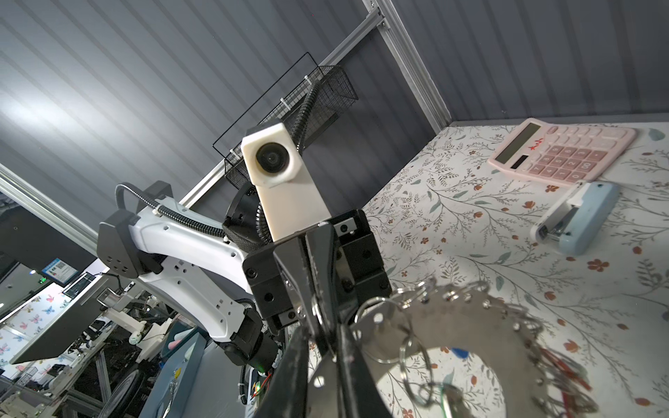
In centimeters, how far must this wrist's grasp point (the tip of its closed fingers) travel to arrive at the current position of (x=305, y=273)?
4.0

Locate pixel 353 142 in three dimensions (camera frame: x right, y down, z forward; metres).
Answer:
(0.102, -0.186, 0.767)

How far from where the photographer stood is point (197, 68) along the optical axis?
2.037 feet

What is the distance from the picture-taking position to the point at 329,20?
2.153 ft

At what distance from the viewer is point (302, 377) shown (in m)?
0.07

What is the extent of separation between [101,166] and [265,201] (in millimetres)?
732

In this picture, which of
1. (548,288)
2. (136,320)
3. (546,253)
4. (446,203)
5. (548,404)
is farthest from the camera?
(136,320)

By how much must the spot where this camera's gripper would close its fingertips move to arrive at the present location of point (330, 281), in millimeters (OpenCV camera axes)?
(5, -13, 28)

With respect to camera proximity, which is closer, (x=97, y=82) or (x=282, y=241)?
(x=282, y=241)

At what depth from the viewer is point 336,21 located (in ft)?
2.17

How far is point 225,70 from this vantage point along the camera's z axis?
63.4 centimetres

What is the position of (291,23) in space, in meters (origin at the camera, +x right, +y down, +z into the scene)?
(-0.083, -0.460, 0.638)

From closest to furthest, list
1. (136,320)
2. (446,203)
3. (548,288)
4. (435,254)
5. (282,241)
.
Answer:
1. (282,241)
2. (548,288)
3. (435,254)
4. (446,203)
5. (136,320)

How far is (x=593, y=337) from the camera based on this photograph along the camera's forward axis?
0.24 metres

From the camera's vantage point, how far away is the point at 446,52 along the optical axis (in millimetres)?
610

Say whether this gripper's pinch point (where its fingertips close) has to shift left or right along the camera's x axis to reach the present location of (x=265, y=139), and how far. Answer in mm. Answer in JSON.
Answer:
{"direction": "left", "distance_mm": 35}

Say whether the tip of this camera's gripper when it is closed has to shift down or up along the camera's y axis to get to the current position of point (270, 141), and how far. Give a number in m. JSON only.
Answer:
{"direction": "up", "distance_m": 0.087}

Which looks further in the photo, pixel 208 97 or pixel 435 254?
pixel 208 97

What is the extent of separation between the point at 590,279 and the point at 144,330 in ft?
5.09

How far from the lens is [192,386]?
0.70m

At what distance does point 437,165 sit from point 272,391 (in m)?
0.67

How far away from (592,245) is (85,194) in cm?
105.0

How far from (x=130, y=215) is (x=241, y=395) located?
0.44 m

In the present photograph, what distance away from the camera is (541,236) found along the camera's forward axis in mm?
326

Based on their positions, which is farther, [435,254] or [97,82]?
[97,82]

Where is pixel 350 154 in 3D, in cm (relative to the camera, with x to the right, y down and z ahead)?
(9.2, -15.3, 77.2)

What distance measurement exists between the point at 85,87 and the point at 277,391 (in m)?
0.84
